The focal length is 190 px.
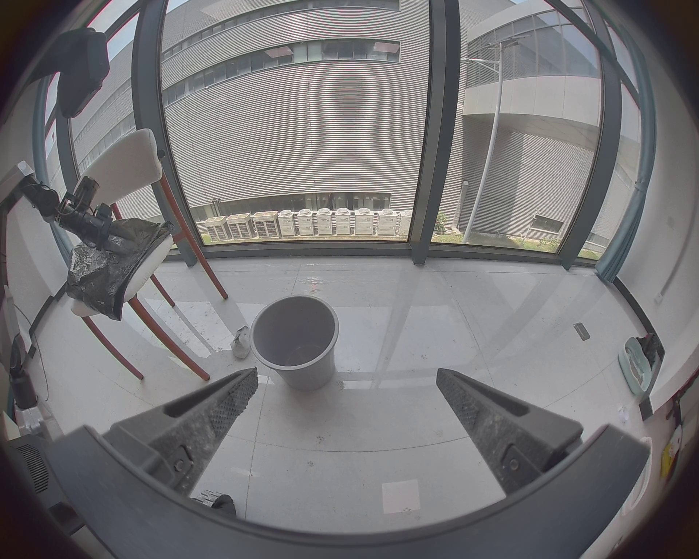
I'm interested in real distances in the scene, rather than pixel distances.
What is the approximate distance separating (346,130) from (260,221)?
677 mm

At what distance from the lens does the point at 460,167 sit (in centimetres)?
79.4

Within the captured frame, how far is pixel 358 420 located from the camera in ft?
1.568

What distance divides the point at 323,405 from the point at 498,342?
2.392ft

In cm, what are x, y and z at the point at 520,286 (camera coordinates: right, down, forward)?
(103.0, 3.5, 88.6)

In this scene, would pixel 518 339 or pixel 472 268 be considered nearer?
pixel 518 339

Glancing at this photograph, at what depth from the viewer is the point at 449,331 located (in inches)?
27.64

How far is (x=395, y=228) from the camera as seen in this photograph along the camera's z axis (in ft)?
3.520

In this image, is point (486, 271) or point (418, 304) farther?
point (486, 271)

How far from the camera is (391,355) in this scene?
25.09 inches

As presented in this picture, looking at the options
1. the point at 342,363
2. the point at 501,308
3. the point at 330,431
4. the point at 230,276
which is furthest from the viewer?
the point at 230,276

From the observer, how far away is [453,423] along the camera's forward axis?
1.463ft

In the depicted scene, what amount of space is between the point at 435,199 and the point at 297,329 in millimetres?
809

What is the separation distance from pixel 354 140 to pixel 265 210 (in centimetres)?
60.3

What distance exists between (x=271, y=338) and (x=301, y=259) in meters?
0.618

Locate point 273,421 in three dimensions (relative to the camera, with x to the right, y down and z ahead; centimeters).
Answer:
(-22.6, 42.2, 46.3)

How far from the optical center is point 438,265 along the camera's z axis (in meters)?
1.030

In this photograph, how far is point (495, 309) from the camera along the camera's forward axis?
2.528 ft

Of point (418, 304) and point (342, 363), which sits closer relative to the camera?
point (342, 363)

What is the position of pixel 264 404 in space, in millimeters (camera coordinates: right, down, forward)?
(-266, 390, 501)

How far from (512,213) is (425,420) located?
126.5cm

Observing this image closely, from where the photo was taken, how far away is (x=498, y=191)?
2.809 ft

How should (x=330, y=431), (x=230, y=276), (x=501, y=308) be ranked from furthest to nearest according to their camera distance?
(x=230, y=276) > (x=501, y=308) > (x=330, y=431)
